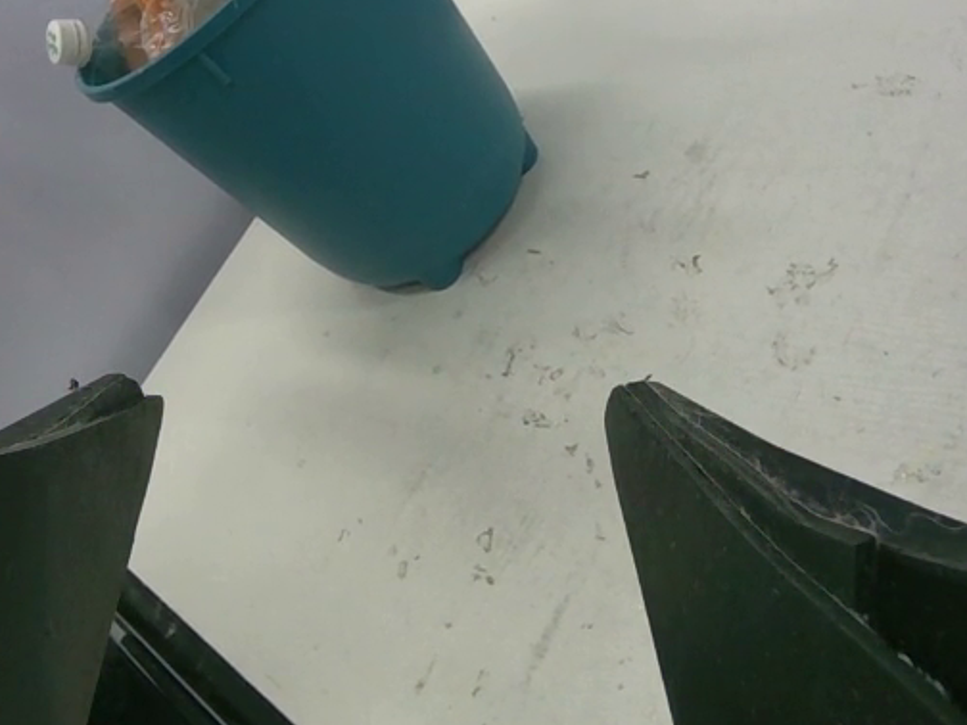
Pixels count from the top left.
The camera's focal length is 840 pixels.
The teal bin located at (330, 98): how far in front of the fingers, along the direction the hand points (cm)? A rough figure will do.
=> Estimated 34 centimetres.
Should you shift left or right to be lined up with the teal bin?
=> Going by the photo, left.
